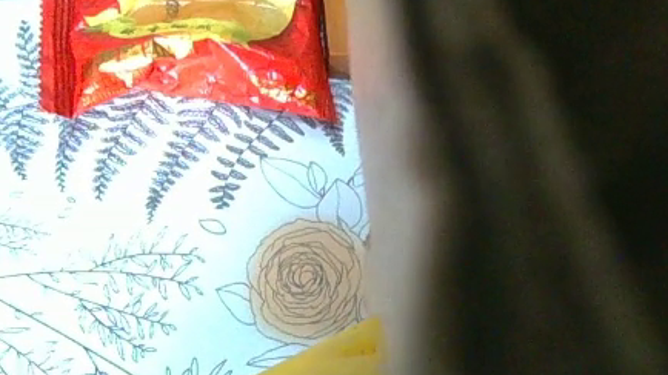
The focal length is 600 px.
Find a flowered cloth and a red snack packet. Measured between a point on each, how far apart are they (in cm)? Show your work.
Flowered cloth: at (120, 260), depth ≈ 18.9 cm
Red snack packet: at (148, 11), depth ≈ 20.2 cm
Offset in the image plane ≈ 8.2 cm
Depth offset = 20.2 - 18.9 = 1.3 cm
Straight-line distance = sqrt(offset in the image plane^2 + depth offset^2) = sqrt(8.2^2 + 1.3^2) = 8.3 cm
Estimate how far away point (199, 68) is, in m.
0.199
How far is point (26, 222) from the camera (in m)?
0.189
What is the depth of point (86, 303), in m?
0.183
